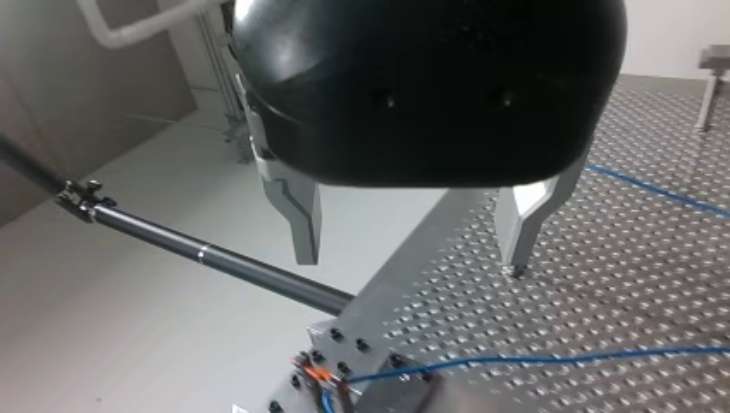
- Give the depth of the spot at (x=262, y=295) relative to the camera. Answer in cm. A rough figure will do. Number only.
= 163
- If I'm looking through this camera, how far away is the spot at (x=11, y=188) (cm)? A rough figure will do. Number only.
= 221
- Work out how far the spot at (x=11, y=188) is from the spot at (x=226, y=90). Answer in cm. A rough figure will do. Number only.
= 101
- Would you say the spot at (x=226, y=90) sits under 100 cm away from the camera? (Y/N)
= N.
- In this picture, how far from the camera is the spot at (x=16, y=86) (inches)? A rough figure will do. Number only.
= 84
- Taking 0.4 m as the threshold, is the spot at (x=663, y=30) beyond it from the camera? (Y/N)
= Y.
